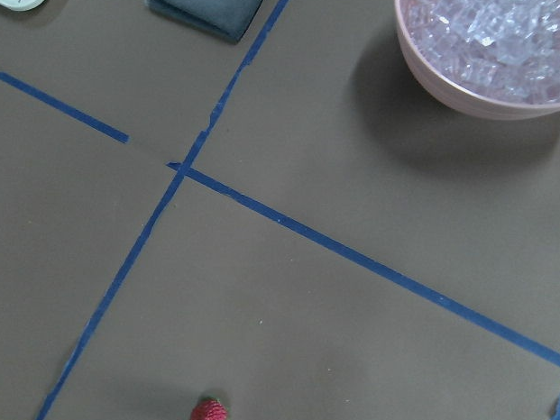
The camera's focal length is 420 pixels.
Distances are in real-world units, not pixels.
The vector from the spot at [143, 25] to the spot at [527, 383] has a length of 52.3 cm.
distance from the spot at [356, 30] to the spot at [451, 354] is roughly 33.2 cm
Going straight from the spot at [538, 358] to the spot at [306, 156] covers 27.3 cm.
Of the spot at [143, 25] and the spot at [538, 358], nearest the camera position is the spot at [538, 358].
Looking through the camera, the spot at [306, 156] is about 41.7 cm away.
